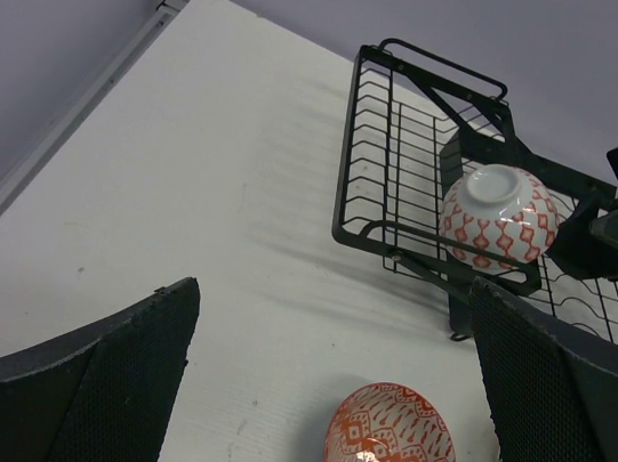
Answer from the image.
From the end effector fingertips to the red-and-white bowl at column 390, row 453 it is 11 inches.
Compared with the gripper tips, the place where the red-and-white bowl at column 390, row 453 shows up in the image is lower.
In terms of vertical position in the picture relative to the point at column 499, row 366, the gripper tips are further up.
